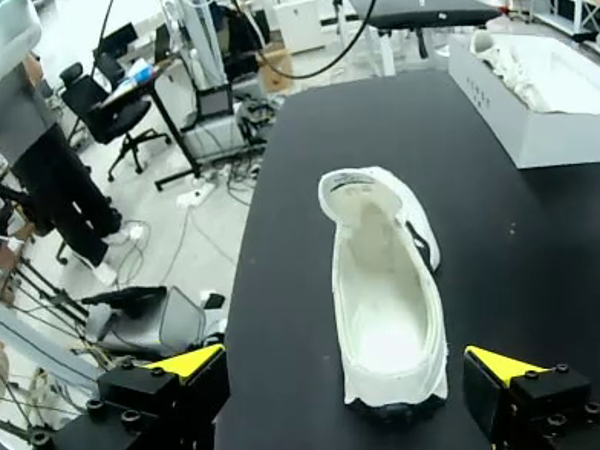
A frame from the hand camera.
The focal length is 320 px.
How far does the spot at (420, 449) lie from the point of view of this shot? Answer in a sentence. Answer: The spot at (420, 449) lies at roughly 0.22 m from the camera.
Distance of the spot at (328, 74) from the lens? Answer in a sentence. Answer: As far as I can tell, the spot at (328, 74) is 2.74 m from the camera.
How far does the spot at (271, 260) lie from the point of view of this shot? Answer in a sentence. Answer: The image puts the spot at (271, 260) at a depth of 0.41 m.
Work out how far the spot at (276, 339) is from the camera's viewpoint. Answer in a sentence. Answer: The spot at (276, 339) has a depth from the camera of 0.33 m.
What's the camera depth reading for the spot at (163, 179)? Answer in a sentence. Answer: As far as I can tell, the spot at (163, 179) is 2.09 m from the camera.
